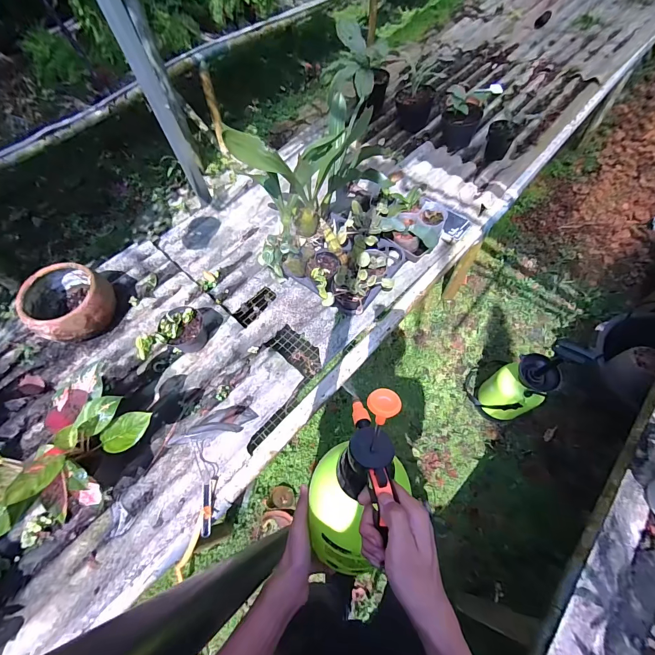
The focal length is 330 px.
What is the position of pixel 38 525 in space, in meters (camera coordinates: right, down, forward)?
(-0.727, 0.496, 0.834)

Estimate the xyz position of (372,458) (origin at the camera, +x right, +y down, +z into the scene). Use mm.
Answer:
(50, 145, 367)

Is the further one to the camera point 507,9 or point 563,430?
point 507,9

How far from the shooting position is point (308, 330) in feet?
3.59

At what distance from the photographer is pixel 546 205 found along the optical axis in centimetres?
183.4

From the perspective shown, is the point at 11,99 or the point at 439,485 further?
the point at 11,99

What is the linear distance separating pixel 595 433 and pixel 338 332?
3.599 ft

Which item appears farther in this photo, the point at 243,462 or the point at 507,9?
the point at 507,9

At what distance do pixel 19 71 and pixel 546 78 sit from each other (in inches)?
96.62

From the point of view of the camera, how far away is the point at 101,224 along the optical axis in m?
1.86

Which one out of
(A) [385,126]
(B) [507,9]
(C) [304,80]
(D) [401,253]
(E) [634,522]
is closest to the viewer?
(E) [634,522]

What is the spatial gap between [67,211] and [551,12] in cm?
275.3

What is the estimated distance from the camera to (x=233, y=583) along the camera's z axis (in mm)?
380

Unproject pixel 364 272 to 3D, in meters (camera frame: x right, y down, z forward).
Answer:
(0.109, -0.159, 0.970)

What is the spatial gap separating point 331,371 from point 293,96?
6.946 ft

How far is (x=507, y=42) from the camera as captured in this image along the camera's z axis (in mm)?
1636

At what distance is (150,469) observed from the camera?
0.91 metres

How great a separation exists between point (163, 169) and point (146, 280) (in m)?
1.20

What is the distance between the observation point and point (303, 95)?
225.8 centimetres

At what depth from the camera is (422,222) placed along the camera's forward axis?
1.04 metres

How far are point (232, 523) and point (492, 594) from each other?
0.92 meters

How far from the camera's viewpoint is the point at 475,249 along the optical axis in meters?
1.37

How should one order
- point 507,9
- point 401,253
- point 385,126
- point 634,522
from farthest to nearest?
point 507,9 → point 385,126 → point 401,253 → point 634,522
